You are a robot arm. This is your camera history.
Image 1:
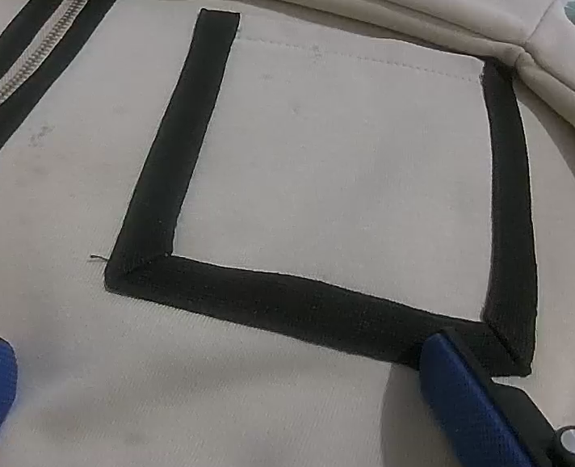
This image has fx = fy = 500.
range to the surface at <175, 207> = 12.7 cm
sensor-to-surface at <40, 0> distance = 17.4 cm
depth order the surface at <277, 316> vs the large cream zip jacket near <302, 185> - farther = the large cream zip jacket near <302, 185>
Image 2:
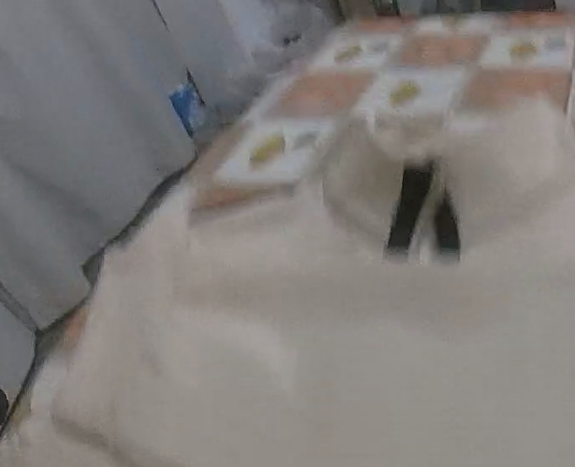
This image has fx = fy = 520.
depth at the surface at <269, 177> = 43.7 cm
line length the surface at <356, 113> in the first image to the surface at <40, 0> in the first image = 14.1 cm
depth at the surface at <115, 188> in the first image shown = 12.5 cm
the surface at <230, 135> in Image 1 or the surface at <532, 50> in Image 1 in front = the surface at <230, 135> in Image 1
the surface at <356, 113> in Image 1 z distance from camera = 15.4 cm
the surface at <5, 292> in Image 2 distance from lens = 125.6 cm
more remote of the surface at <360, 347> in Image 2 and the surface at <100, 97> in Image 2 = the surface at <100, 97> in Image 2
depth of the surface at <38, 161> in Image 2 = 132.2 cm
